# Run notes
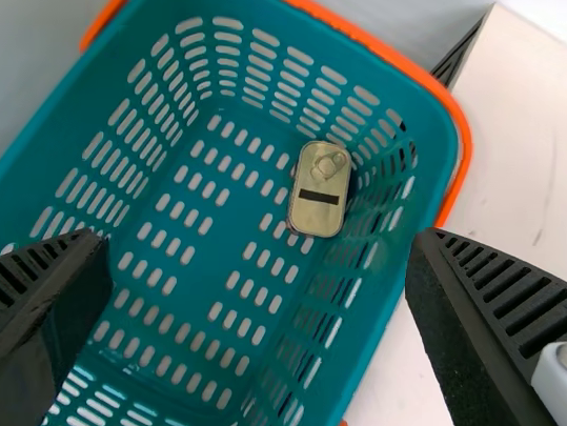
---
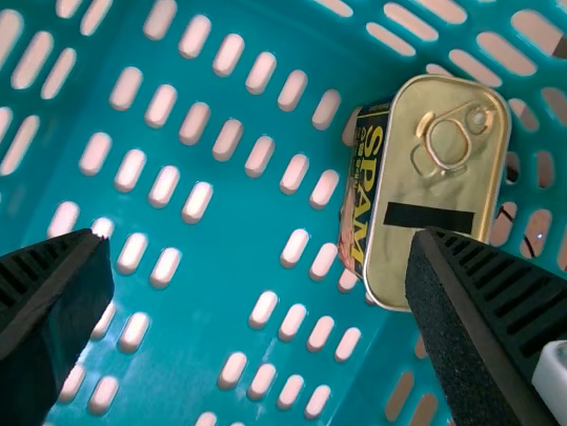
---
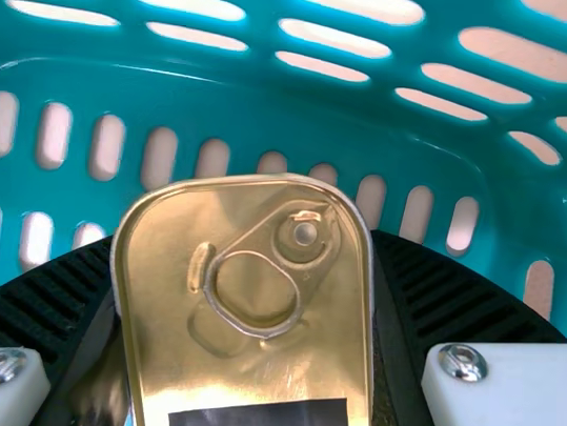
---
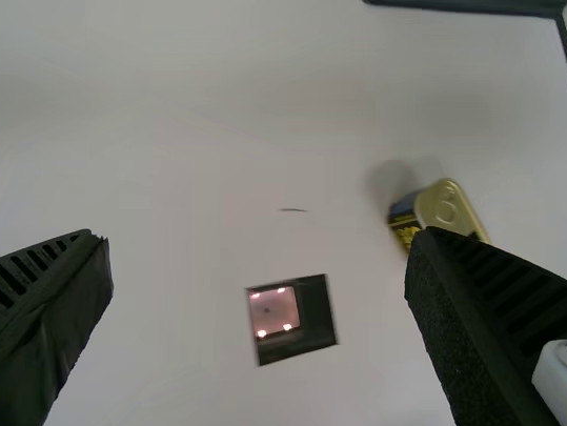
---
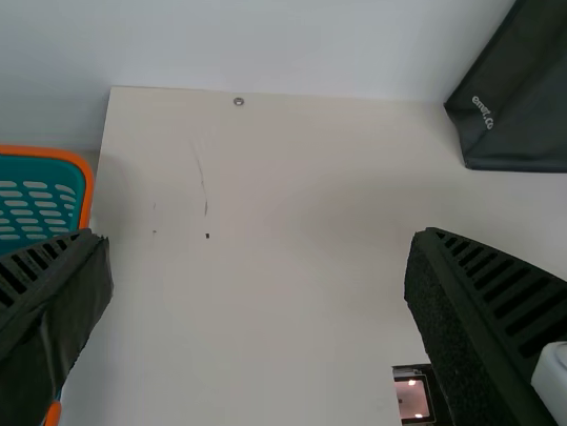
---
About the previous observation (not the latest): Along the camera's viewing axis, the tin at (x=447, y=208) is 34cm out.
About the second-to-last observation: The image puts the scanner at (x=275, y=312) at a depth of 33cm.
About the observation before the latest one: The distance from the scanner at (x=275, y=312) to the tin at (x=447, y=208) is 17cm.
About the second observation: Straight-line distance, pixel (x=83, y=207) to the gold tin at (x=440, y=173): 17cm.
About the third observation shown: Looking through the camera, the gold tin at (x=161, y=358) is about 10cm away.
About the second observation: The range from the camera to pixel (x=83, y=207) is 20cm.
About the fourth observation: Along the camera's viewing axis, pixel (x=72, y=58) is 31cm out.
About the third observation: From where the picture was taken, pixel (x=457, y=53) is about 8cm away.
